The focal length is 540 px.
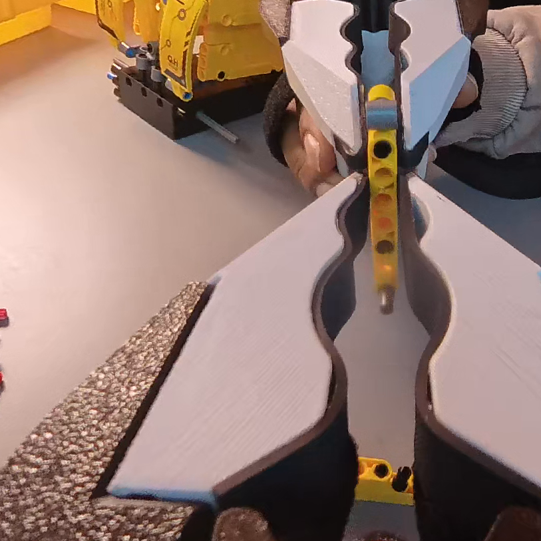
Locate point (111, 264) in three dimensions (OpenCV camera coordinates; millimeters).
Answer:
(-70, -5, 276)

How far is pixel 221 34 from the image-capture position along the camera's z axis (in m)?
0.32

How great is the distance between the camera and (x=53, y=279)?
26.8 cm

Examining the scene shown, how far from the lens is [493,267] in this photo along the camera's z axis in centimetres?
9.4

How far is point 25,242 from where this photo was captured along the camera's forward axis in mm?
284

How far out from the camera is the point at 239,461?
71mm

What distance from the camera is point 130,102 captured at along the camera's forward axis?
37.5 centimetres

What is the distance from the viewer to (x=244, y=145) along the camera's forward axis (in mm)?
360

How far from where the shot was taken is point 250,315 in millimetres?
93

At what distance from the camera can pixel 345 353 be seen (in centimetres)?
24.1
